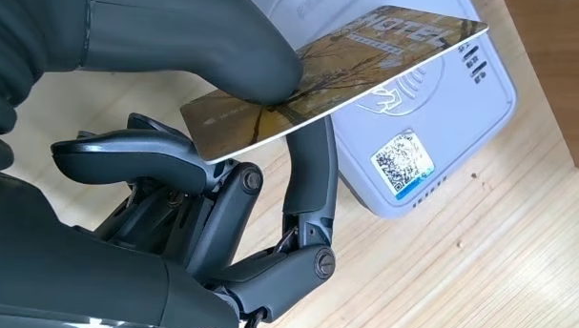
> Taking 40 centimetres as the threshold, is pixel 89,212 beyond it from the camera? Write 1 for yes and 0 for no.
0
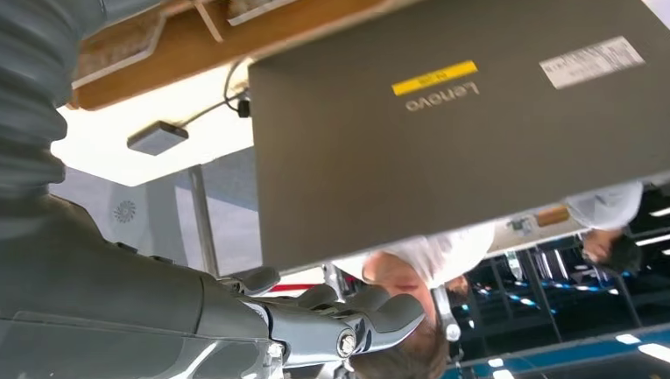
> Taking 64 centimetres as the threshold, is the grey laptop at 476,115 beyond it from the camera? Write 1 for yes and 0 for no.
0
